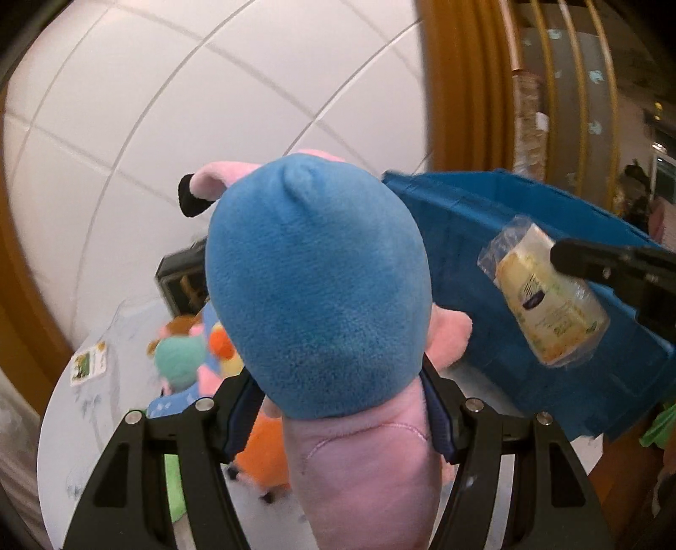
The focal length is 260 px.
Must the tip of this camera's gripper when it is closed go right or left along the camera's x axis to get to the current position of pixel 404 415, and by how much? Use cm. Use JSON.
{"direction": "right", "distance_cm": 2.4}

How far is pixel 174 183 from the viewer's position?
0.548 m

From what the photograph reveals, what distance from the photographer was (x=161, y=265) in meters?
0.506

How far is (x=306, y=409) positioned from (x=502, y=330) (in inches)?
12.42

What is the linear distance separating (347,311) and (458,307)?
1.154 ft

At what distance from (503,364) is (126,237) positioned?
88.7 cm

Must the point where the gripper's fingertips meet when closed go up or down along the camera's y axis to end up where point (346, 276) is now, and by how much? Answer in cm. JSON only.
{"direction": "up", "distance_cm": 3.7}

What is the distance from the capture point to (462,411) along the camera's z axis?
0.073 meters

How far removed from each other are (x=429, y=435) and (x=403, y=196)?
15.78 inches

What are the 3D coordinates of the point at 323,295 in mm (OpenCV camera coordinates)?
(-4, 3, 69)

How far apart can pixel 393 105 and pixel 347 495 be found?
95.6 centimetres

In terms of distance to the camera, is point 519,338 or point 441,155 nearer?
point 519,338

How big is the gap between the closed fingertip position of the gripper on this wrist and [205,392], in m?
0.304

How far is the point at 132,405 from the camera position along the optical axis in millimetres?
376

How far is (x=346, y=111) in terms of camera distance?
26.24 inches

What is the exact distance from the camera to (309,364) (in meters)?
0.074

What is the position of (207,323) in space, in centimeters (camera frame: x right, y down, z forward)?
(-21.2, 6.2, 38.6)

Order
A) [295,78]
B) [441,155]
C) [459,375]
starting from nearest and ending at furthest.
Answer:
[459,375] → [295,78] → [441,155]

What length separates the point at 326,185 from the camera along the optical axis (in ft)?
0.215

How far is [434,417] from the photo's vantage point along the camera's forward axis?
0.080 metres

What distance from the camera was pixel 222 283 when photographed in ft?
0.237

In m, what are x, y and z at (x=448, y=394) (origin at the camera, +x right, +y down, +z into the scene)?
(0.040, 0.039, 0.082)

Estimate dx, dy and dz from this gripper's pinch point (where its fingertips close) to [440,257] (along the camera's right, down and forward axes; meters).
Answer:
(0.159, -0.079, 0.245)

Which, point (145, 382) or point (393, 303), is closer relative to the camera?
point (393, 303)

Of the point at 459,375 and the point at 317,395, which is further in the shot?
the point at 459,375

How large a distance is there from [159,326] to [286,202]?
722mm

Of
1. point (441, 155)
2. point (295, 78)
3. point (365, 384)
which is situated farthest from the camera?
point (441, 155)
